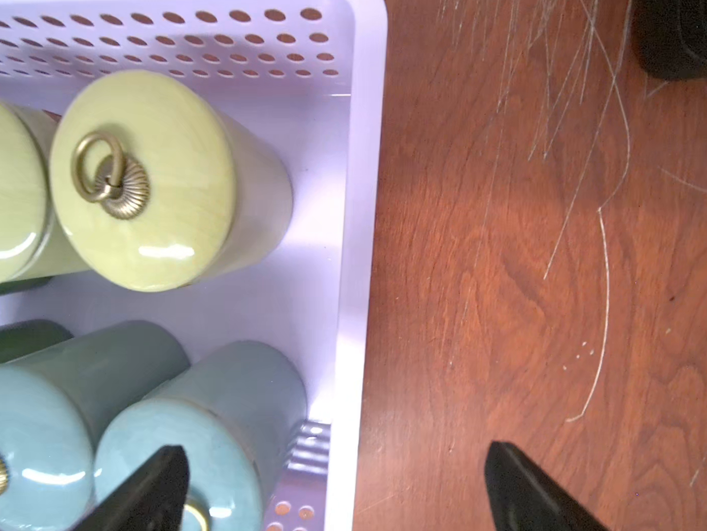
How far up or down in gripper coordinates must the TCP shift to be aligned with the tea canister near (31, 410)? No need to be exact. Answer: down 3cm
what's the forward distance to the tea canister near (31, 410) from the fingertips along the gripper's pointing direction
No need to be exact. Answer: 4cm
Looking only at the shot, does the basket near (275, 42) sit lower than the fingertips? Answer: no
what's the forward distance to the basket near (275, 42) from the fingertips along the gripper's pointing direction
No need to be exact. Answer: 12cm
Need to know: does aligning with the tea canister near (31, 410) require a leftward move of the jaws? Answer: yes
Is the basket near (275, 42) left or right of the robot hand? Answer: left
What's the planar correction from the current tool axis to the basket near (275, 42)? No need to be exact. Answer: left 3cm, then up 11cm
